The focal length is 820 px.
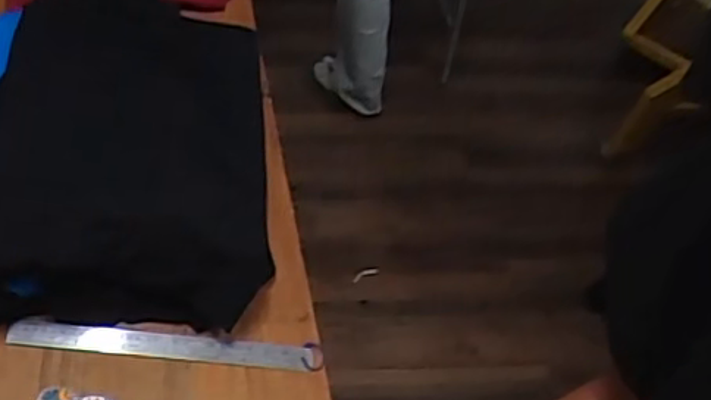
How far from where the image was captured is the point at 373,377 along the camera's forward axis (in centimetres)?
181.8

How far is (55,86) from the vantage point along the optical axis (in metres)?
1.165

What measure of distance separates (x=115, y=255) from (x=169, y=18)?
52.0 cm

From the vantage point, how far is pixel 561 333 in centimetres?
203.4

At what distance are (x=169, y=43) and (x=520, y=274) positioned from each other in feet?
4.123

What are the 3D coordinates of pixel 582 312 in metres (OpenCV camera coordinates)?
(0.537, 0.278, 2.103)

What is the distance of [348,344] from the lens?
1.859 metres

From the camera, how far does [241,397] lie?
0.832 m

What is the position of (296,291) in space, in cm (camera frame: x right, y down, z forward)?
(-7.0, 10.7, 95.3)

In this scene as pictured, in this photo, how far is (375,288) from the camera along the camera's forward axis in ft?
6.610

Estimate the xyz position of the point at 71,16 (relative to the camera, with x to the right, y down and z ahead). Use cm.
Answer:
(-40.2, -26.0, 114.0)

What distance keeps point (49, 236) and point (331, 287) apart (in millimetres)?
1214

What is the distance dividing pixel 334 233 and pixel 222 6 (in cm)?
87.7

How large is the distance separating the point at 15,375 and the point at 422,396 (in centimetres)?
116.7

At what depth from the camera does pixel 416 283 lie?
6.797 ft

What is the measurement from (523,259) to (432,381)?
1.668 ft

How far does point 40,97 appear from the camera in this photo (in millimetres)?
1159

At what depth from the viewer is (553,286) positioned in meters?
2.153
